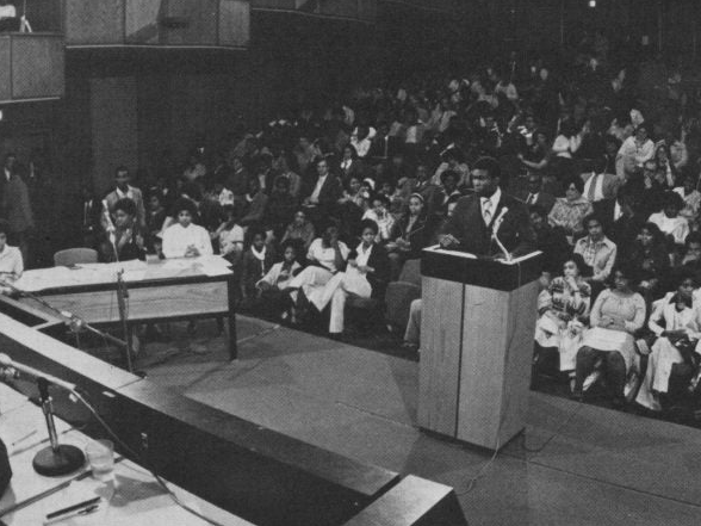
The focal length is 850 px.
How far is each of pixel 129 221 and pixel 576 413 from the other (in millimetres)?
4873

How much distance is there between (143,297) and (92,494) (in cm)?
368

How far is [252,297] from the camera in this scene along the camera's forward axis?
7.66m

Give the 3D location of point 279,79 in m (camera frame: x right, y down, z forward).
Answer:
(-1.27, -3.32, 15.34)

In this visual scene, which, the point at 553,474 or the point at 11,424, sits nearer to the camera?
the point at 11,424

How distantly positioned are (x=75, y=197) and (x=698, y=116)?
8.93m

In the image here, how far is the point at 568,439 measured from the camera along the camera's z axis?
4670mm

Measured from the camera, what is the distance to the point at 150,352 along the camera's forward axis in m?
6.39

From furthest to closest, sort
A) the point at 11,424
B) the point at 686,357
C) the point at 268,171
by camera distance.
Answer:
the point at 268,171, the point at 686,357, the point at 11,424

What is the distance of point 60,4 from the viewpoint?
10.0 m

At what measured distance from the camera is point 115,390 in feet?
8.43

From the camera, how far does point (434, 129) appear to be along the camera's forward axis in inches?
474

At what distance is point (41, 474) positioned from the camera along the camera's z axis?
257 cm

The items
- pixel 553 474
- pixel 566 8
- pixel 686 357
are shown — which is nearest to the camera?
pixel 553 474

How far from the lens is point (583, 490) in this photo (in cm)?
411

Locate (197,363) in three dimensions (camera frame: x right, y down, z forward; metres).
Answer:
(-1.06, 0.70, 6.10)

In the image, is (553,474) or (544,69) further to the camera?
(544,69)

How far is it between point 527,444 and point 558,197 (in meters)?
4.26

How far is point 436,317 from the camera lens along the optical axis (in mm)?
4472

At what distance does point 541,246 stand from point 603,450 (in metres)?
2.82

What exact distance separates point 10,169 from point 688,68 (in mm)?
11647

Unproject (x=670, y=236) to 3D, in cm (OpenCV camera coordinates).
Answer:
(274, -22, 705)

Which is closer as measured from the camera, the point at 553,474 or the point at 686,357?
the point at 553,474
